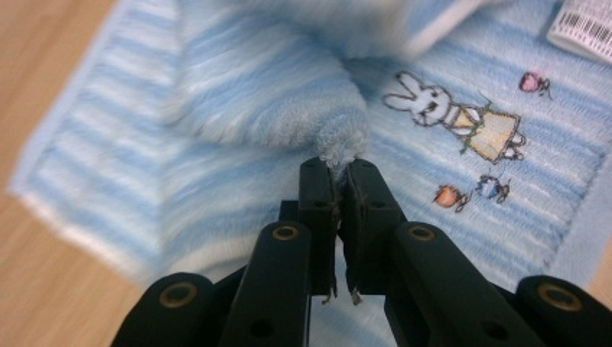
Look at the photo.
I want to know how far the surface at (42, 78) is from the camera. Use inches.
7.9 inches
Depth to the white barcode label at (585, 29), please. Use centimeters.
13.9 centimeters
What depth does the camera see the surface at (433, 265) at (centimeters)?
6.2 centimeters
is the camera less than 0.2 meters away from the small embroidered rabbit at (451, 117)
yes
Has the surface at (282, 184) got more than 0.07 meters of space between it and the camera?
yes
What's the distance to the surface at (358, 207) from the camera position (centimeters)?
8.2 centimeters
